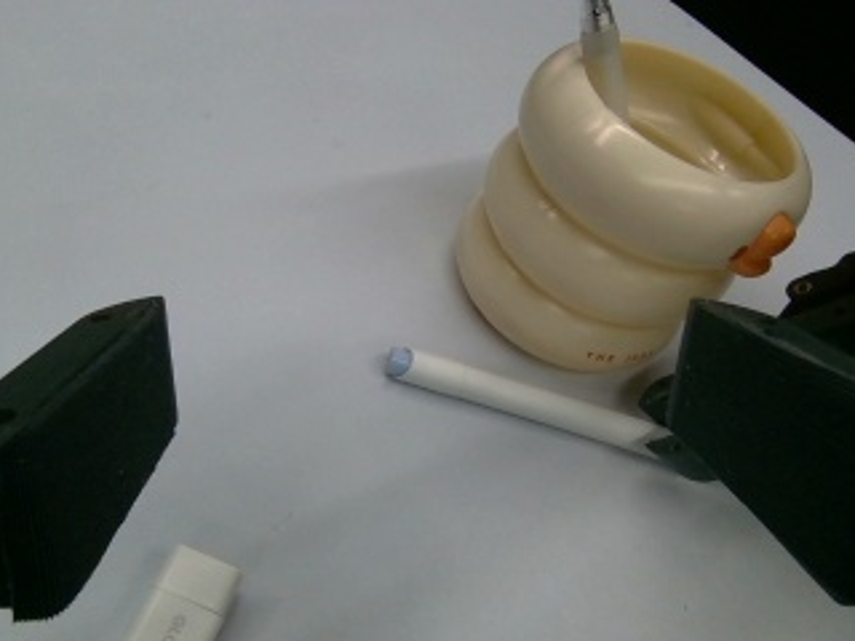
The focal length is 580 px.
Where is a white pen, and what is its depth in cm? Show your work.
Pixel: (426, 369)
Edges: (389, 359), (655, 440)
Span in pixels = sqrt((655 - 389)**2 + (440 - 359)**2) = 278 px
Actual span ~ 10.6 cm
Depth = focal length * actual span / span in pixels = 580 * 10.6 / 278 = 22.1 cm
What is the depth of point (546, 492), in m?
0.205
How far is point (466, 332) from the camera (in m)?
0.240
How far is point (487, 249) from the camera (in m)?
0.227
